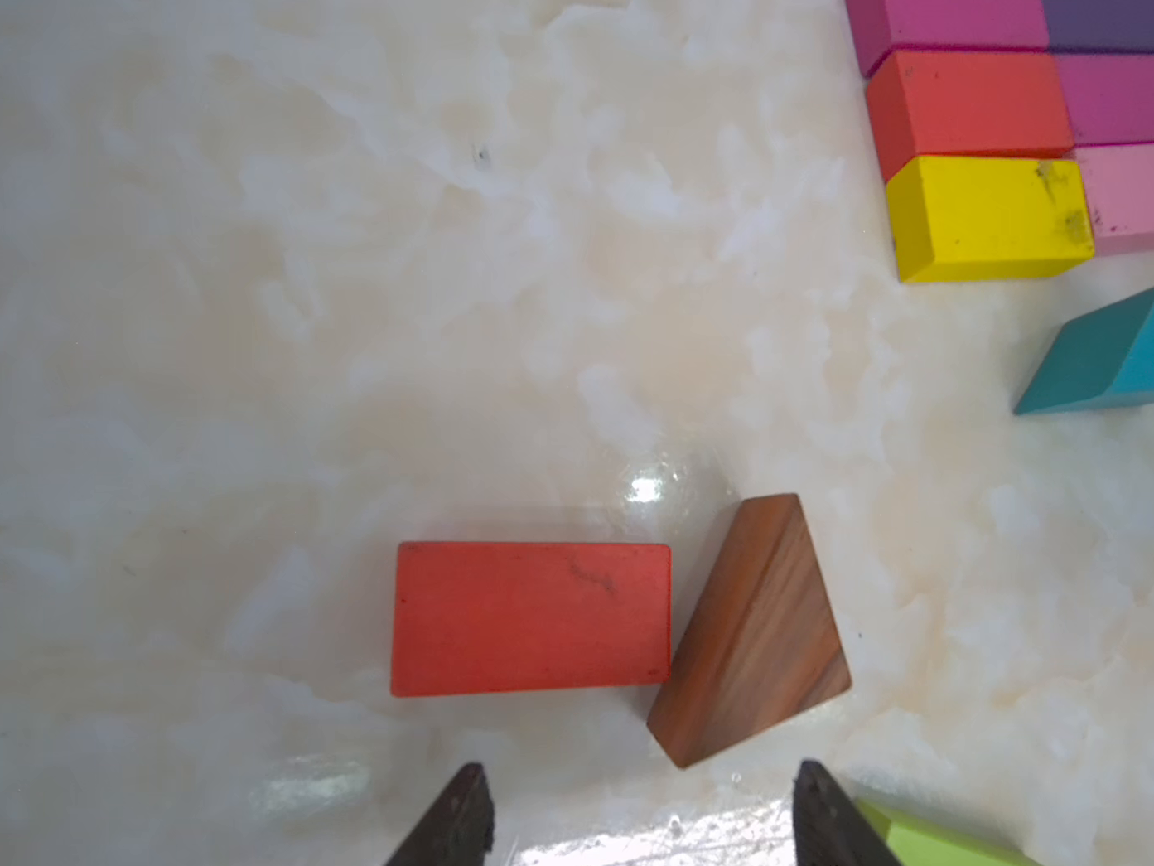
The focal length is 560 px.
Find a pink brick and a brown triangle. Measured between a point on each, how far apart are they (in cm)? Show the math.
Pink brick: at (1130, 94), depth: about 18.1 cm
Brown triangle: at (760, 661), depth: about 11.8 cm
Gap in the image plane: about 20.3 cm
Depth gap = 18.1 - 11.8 = 6.3 cm
Total distance = sqrt(gap in the image plane^2 + depth gap^2) = sqrt(20.3^2 + 6.3^2) = 21.3 cm
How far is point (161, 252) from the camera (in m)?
0.123
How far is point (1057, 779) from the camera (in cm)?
16.7
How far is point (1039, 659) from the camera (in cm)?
16.9
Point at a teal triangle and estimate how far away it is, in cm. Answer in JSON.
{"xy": [1136, 354], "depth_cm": 15.1}
